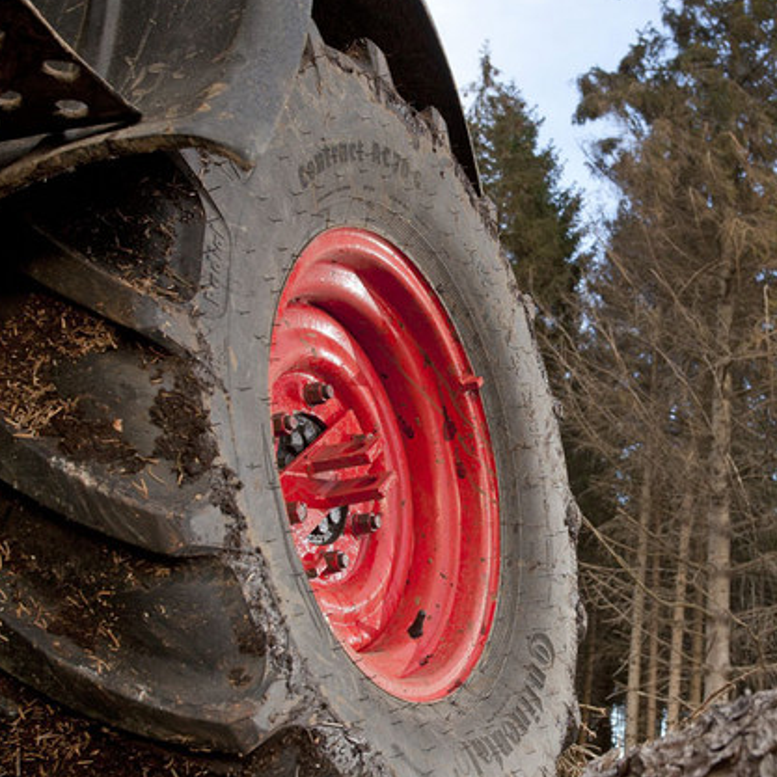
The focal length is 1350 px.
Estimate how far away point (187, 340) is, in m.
1.876
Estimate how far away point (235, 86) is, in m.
1.863
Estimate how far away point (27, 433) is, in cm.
176.3
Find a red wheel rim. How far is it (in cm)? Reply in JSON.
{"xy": [386, 463], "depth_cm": 281.8}
